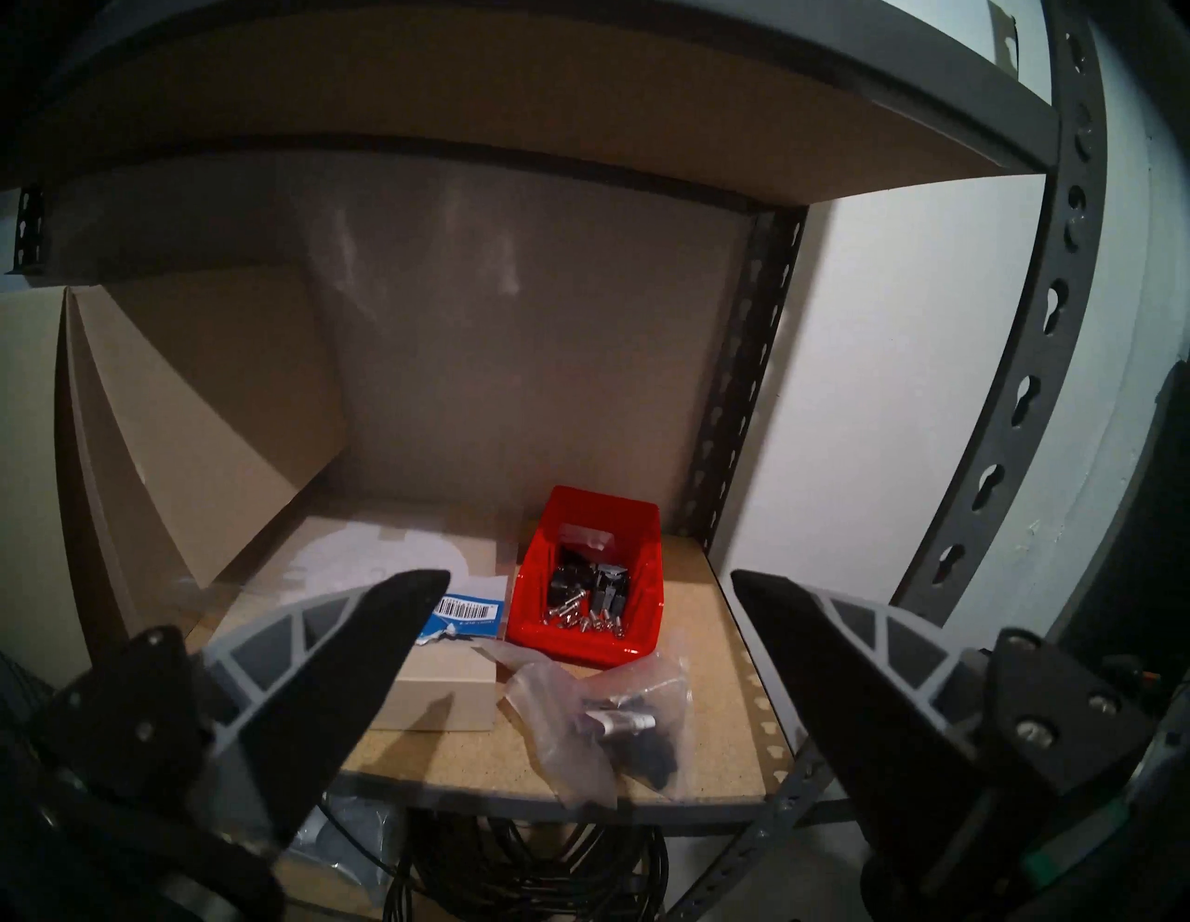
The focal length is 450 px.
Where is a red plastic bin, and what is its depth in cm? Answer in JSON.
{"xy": [630, 520], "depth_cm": 43.7}
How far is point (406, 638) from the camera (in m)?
0.092
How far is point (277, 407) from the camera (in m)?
0.328
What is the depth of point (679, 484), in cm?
53.1
